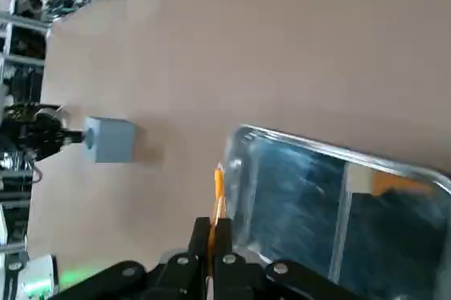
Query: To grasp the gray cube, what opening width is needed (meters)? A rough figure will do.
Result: 0.11 m
